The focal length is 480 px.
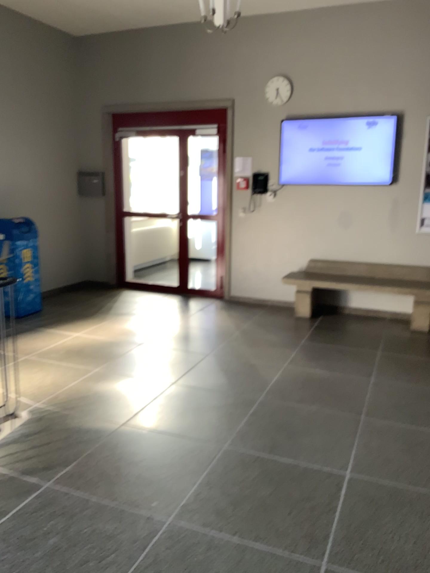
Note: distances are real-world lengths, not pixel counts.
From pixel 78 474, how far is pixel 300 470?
1159mm

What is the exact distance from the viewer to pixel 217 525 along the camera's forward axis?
83.9 inches

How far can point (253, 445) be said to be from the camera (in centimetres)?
279

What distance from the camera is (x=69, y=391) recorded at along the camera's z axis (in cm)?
347

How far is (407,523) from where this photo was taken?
2.17m

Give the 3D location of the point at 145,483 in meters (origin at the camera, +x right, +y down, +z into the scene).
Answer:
(-0.35, 1.00, 2.44)

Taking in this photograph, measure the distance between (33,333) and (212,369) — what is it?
189cm

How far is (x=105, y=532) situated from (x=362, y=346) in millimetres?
3125

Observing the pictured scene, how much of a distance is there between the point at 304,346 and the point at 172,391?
1539 millimetres

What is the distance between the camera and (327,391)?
355 cm

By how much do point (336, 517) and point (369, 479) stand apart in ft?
1.26

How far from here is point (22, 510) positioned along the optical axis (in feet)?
7.31

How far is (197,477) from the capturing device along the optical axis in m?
2.49

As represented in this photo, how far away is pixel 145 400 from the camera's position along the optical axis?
335 centimetres

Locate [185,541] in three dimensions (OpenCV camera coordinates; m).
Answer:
(-0.13, 1.08, 2.04)

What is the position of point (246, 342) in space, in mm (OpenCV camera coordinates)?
(290, 549, 4602)

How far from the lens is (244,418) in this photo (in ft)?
10.2
